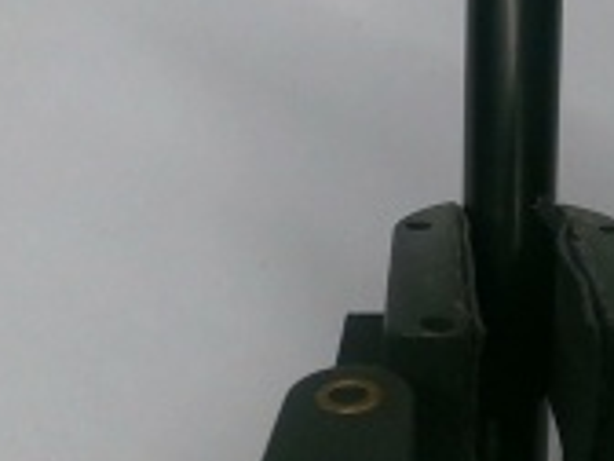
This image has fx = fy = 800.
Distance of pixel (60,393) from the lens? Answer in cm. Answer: 14.6 cm
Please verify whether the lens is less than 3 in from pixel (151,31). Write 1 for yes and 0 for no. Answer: 0
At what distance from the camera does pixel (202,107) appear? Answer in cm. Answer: 17.0 cm
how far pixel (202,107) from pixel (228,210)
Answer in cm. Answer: 2.6 cm
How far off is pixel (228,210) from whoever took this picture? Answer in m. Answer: 0.157 m
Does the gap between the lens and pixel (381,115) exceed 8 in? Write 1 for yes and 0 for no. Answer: 0
